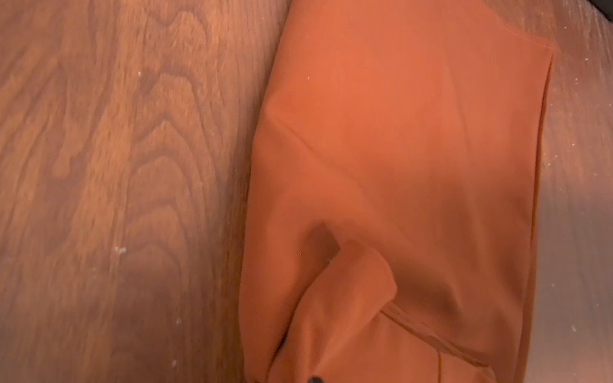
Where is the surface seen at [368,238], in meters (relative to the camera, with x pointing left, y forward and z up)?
(-0.031, 0.155, -0.023)

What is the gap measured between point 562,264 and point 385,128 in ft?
0.637

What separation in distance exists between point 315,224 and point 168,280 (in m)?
0.068

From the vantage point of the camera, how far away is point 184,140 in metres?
0.136

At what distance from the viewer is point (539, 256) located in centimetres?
23.8

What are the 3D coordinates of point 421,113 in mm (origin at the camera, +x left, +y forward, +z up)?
(-71, 199, 45)

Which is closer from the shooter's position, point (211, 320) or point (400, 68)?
point (211, 320)

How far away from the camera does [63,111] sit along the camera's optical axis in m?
0.117

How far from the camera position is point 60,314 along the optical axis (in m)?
0.100

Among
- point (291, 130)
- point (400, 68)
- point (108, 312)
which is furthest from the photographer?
point (400, 68)

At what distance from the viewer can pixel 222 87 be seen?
0.151 meters

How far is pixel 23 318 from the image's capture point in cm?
9.5

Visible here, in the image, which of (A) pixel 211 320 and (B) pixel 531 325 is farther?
(B) pixel 531 325

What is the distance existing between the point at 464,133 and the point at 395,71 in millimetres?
64

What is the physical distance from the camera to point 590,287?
264 mm

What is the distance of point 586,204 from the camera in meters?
0.294

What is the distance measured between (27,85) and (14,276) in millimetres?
67

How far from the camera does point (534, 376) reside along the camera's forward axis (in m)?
0.204

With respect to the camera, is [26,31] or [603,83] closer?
[26,31]

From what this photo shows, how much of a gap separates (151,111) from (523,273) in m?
0.248

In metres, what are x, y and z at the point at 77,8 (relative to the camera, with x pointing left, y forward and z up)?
(0.097, 0.129, 0.071)

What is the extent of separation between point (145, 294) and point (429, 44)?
221 mm

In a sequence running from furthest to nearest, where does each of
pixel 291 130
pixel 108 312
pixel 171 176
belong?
pixel 291 130 > pixel 171 176 > pixel 108 312
